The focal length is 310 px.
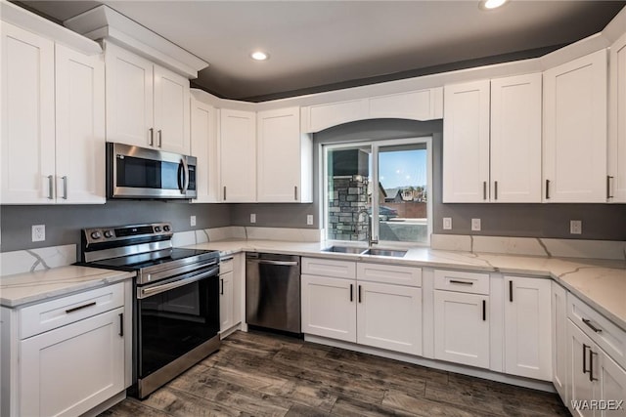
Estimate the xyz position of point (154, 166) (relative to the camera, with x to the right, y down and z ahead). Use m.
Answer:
(-1.30, -0.34, 2.52)

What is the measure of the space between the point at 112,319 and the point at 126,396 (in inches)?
24.0

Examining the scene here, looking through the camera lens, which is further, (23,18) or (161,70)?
(161,70)

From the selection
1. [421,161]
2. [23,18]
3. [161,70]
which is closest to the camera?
[23,18]

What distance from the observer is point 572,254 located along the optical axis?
2.54 m

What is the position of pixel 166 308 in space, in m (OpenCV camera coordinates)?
(-1.09, 0.74, 2.29)

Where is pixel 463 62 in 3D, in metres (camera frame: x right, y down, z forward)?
(1.45, -1.41, 2.97)

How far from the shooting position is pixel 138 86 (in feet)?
8.05

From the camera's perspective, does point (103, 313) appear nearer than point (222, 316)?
Yes

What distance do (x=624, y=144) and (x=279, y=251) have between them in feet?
8.57

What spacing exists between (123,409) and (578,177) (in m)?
3.47

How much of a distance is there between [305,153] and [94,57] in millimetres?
1979

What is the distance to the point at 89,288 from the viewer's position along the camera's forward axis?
6.06 ft

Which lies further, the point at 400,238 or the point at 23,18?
the point at 400,238

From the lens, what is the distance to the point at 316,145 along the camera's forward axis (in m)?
3.59

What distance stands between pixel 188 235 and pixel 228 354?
4.32ft

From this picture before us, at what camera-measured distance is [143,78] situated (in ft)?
8.16

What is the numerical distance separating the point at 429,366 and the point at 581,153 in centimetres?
195

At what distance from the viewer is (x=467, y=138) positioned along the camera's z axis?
2.62 metres

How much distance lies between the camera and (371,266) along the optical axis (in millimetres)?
2668

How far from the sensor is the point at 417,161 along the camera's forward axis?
320 cm

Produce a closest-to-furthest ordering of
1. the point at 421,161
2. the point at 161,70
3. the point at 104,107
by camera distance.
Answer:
the point at 104,107, the point at 161,70, the point at 421,161

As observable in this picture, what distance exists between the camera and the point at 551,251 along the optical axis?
8.55ft
